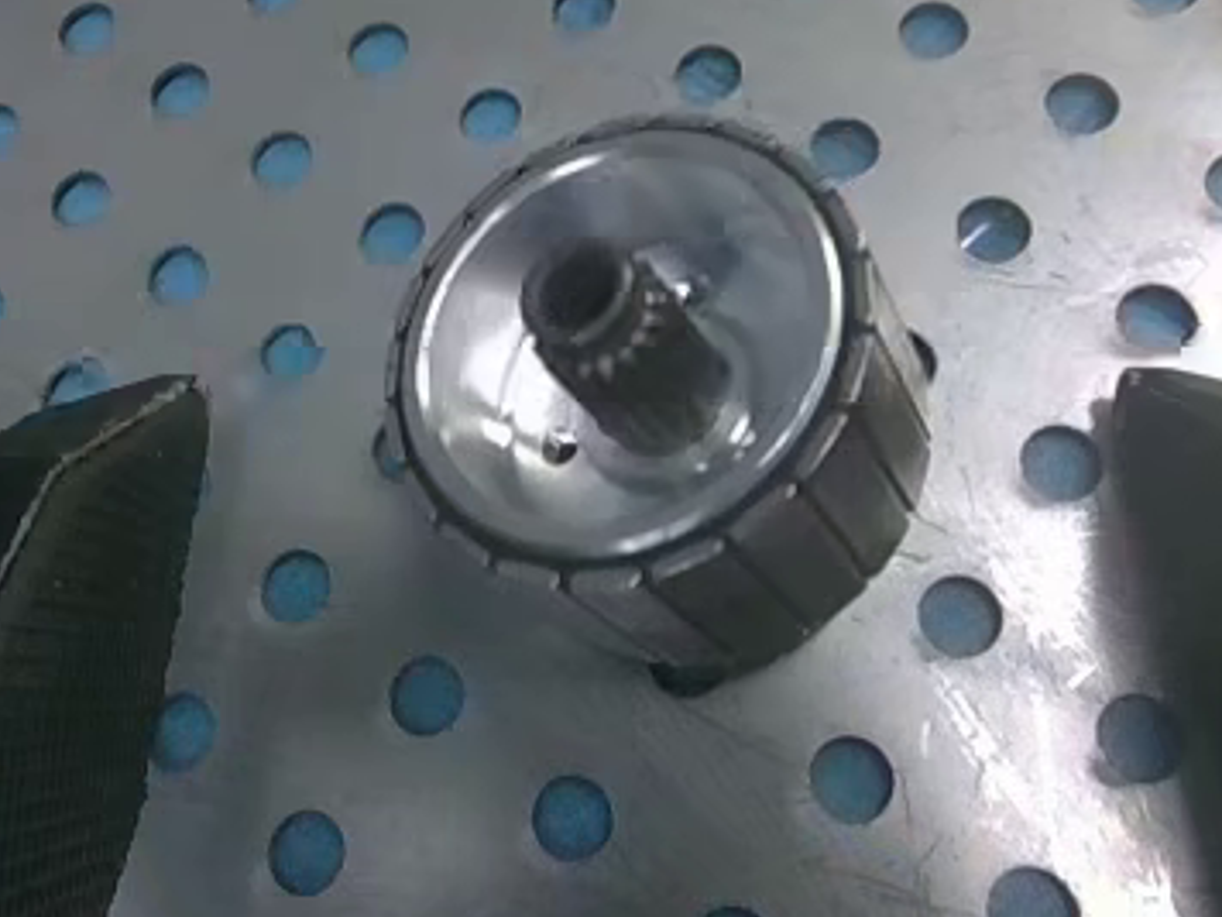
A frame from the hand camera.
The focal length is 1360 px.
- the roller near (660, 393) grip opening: 3 centimeters
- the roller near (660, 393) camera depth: 8 centimeters
